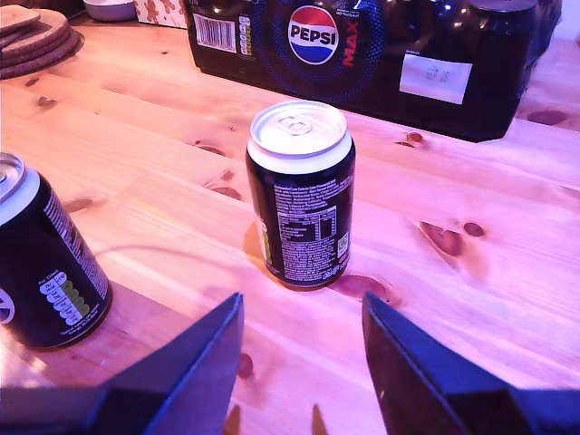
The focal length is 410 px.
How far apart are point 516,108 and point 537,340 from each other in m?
0.227

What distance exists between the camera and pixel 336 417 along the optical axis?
22.7cm

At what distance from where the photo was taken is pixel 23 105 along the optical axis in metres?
0.506

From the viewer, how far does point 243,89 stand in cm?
50.3

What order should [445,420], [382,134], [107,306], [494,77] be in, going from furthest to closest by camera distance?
1. [382,134]
2. [494,77]
3. [107,306]
4. [445,420]

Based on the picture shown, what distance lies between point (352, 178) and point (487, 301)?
0.128m

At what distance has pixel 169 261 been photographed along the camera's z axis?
313mm

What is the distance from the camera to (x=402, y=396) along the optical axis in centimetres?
9.5

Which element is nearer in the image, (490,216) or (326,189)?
(326,189)

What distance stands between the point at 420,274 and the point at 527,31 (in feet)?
0.718

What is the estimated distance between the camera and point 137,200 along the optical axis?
0.366 metres

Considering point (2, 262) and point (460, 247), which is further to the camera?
point (460, 247)

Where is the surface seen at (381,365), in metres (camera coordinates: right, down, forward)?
(0.022, 0.038, 0.108)

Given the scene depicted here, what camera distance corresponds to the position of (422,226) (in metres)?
0.325

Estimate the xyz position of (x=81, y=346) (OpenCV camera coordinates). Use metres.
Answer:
(-0.139, 0.082, 0.266)

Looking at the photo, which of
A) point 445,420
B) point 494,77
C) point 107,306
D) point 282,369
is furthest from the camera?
point 494,77

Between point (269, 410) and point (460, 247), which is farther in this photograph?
point (460, 247)

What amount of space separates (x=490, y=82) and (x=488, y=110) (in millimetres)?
26

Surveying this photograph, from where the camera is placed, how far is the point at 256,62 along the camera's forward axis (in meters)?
0.478

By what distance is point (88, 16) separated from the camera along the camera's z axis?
72.6cm

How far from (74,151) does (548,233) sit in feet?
1.454

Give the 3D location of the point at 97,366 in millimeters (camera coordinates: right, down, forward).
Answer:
(-123, 91, 256)

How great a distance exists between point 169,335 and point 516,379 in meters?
0.211
